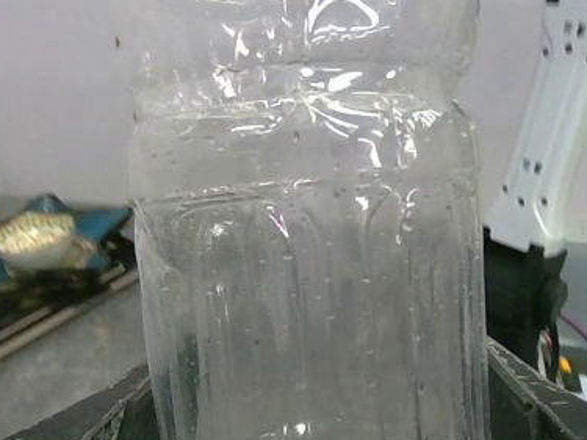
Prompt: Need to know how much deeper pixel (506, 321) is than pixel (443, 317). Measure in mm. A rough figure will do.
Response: 410

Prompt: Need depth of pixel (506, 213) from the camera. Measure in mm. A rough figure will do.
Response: 496

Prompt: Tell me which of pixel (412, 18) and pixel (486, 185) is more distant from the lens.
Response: pixel (486, 185)

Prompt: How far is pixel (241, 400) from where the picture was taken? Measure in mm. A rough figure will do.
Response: 100

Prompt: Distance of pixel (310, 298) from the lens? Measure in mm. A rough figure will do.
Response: 97

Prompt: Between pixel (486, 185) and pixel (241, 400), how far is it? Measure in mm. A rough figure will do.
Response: 774

